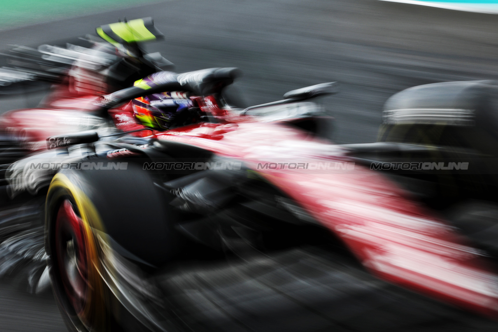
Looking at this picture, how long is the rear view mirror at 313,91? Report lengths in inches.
10.4 in, roughly.

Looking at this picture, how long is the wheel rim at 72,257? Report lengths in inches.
17.6 in, roughly.

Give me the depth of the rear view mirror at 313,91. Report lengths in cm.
Somewhere near 332.2 cm.

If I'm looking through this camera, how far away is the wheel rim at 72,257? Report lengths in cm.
The wheel rim at 72,257 sits about 255.7 cm away.

